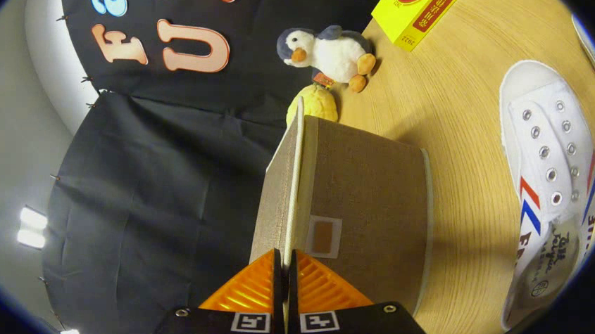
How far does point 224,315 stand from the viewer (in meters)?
0.068

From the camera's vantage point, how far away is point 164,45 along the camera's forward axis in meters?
0.685

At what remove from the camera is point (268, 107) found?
41.68 inches

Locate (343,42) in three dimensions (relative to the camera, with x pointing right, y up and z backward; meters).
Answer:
(0.098, 0.284, -0.394)

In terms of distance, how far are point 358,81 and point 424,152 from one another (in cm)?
26.9

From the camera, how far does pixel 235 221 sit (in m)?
0.968

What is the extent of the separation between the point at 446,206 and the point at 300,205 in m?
0.161

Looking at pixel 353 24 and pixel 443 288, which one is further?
pixel 353 24

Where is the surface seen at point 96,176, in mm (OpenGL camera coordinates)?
(-990, -73, -826)

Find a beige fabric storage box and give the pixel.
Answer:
(370,210)

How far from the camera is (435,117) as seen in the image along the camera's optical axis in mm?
251

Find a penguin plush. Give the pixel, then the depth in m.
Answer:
[328, 54], 0.416 m

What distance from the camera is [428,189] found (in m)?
0.226

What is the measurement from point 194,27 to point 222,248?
100.9 cm

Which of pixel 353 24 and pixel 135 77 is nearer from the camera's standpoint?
pixel 353 24

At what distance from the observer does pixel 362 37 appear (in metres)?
0.414

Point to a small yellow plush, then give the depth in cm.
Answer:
(314,103), 51.4 cm

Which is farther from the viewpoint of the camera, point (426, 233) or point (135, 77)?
point (135, 77)

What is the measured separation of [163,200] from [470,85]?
1102mm

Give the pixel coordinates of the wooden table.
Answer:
(458, 98)

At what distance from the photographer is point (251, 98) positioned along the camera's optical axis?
1.011 meters
